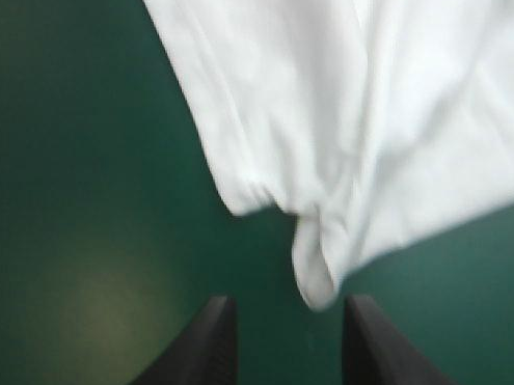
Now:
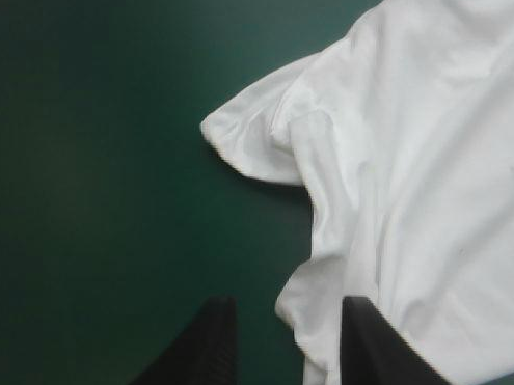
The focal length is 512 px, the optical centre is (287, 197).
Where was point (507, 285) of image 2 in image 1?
out of view
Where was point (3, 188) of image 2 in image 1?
out of view
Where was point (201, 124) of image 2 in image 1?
out of view
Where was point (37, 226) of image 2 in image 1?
out of view
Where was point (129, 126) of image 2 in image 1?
out of view
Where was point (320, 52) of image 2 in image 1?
out of view
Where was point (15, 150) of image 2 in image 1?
out of view
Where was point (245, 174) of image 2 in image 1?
out of view
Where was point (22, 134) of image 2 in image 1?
out of view
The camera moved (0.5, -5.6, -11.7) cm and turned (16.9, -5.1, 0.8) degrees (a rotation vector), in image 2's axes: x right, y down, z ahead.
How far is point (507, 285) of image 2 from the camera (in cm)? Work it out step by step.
Match in image 1: out of view, so can't triangulate
Depth ~ 36.9 cm
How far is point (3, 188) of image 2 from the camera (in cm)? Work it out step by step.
Match in image 1: out of view, so can't triangulate
Depth ~ 43.8 cm
